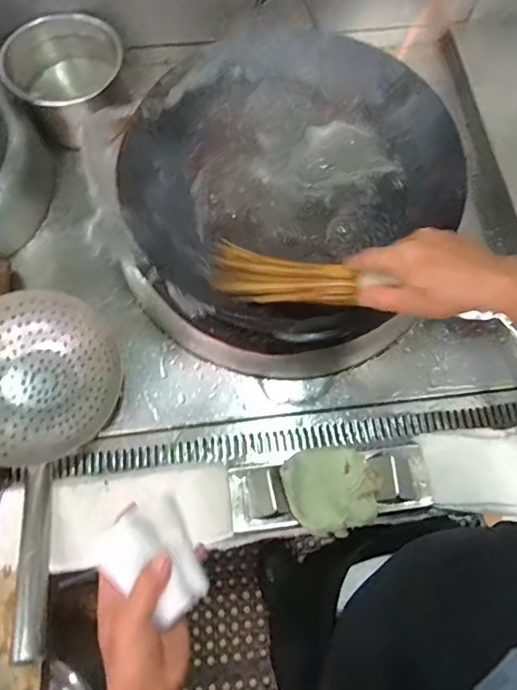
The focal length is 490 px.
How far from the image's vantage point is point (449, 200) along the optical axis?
0.61 m

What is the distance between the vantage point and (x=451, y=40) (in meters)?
0.91

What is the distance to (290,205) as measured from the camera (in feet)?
2.32

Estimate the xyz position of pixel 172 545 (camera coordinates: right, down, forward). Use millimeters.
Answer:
(-77, 181, 456)

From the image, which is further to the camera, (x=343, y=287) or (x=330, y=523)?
(x=330, y=523)

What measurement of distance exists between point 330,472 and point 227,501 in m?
0.14

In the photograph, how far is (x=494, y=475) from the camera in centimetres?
64.4

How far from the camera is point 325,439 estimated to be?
29.22 inches

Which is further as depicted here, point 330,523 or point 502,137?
point 502,137

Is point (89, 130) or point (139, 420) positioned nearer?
point (89, 130)

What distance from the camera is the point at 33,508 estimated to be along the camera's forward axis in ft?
1.98

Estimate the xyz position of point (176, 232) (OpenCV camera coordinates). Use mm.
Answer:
(-108, -149, 640)

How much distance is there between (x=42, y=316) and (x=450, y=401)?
2.042 feet

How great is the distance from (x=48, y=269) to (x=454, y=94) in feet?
2.66

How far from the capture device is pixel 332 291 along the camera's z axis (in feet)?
1.76

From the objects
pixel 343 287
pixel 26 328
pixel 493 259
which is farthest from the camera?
pixel 26 328

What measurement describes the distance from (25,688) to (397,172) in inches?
32.39

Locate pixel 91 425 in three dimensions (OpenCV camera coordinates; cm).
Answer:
(-23.0, 10.9, 68.3)

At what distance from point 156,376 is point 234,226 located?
0.26m

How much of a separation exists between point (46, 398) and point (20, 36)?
1.924 ft

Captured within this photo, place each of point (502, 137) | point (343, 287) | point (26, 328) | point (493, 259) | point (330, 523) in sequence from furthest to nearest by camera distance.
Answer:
point (502, 137), point (26, 328), point (330, 523), point (343, 287), point (493, 259)

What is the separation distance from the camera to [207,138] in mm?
699

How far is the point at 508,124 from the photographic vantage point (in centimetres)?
81.1
